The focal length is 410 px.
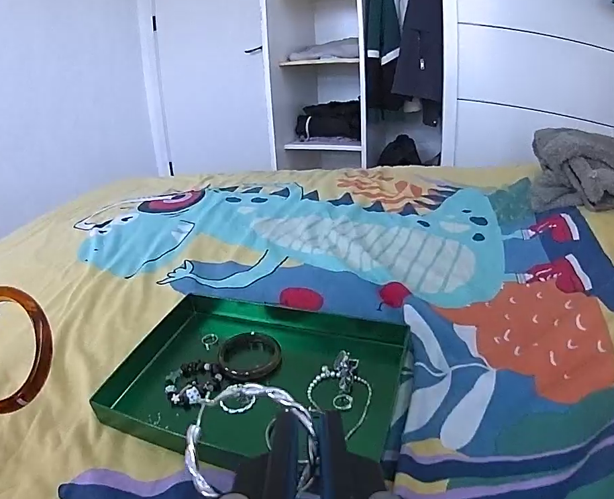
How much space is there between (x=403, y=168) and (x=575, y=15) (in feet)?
3.06

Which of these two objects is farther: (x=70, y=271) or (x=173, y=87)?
(x=173, y=87)

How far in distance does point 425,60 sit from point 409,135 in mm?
455

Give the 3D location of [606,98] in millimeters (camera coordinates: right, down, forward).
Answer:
(1096, -615, 1164)

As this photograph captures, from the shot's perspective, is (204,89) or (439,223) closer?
(439,223)

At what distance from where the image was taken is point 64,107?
190.8cm

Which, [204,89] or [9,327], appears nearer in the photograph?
[9,327]

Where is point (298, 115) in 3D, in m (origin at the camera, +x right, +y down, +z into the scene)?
(-0.038, -0.644, 1.899)

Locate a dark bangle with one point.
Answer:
[249,356]

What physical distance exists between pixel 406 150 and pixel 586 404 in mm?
1574

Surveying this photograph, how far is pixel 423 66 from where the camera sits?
1.42m

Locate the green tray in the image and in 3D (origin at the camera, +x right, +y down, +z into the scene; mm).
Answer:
[125,400], at (-206, 164, 410)

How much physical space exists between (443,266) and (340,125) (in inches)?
49.43

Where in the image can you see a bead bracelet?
(188,385)

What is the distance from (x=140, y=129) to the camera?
2.50 metres

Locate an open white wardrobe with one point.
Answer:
[354, 16]

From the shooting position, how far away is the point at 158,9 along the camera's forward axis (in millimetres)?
2215

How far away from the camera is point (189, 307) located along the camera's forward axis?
1.802ft

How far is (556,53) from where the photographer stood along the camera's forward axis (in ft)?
3.88

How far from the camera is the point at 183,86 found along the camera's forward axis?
2400mm

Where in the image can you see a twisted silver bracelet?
(207, 453)

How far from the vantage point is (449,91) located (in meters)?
1.40
